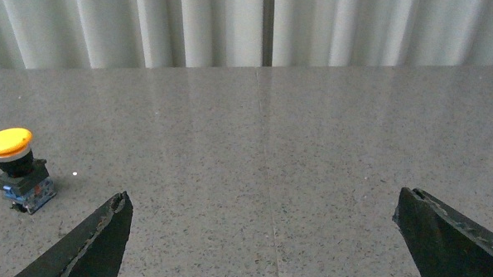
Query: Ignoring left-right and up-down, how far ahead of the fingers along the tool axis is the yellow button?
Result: 16.4 centimeters.
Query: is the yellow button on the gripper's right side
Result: No.
